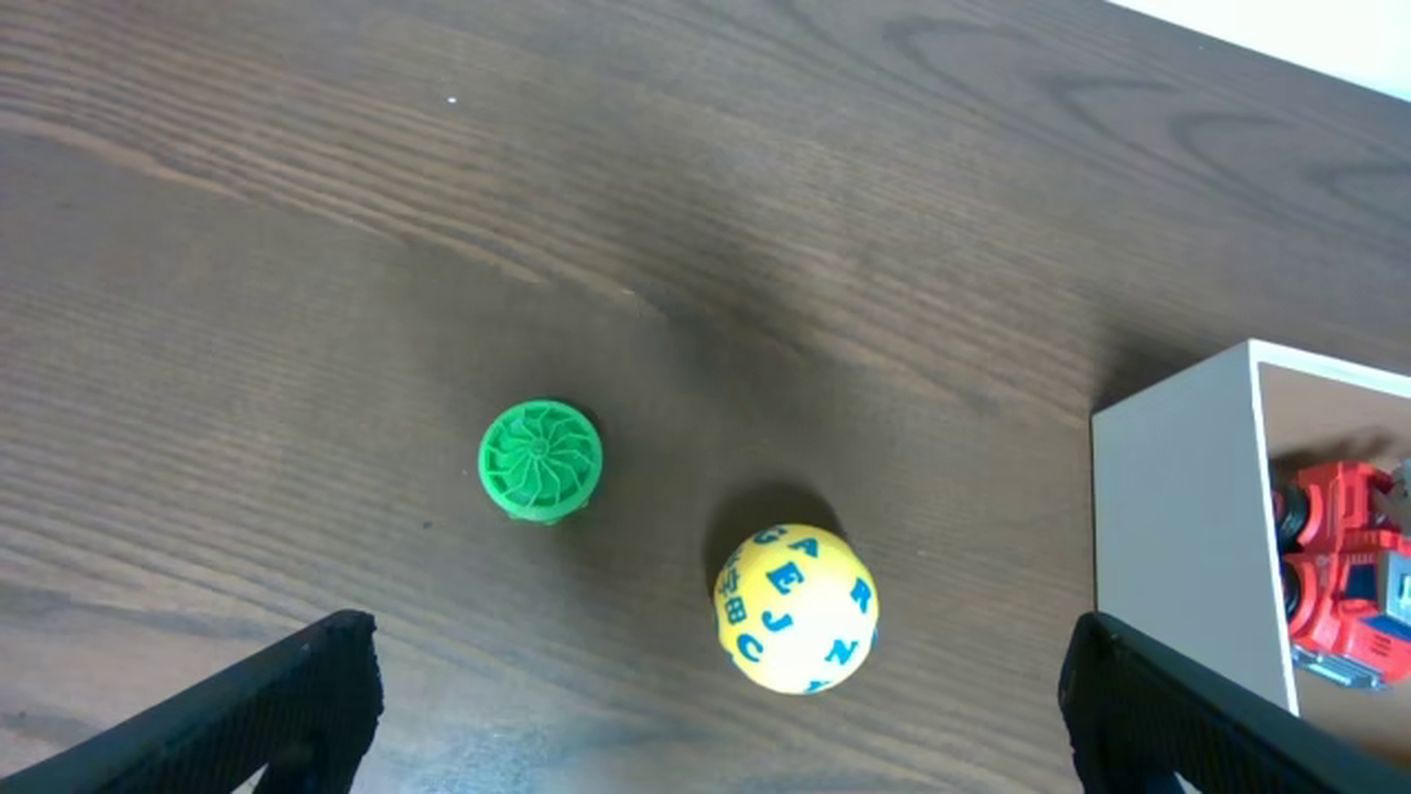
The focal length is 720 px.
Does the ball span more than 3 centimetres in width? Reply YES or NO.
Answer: YES
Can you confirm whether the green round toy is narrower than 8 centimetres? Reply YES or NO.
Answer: YES
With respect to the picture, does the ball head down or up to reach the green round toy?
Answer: up
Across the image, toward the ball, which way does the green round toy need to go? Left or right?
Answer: right
